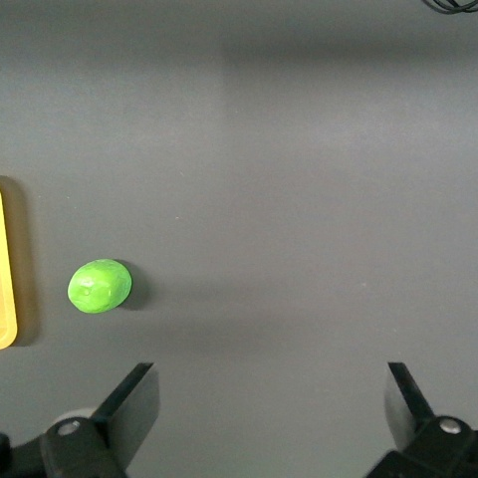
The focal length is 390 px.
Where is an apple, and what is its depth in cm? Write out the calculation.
Position in the image: (99, 286)
Endpoints: (68, 286), (131, 286)
Span in the image = 131 − 68 = 63 px
Actual span ≈ 8.4 cm
Depth = focal length × actual span ÷ span in the image = 390 × 8.4 ÷ 63 = 52.0 cm
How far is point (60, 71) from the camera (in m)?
0.54
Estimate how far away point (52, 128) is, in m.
0.55
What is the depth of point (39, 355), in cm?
60.6
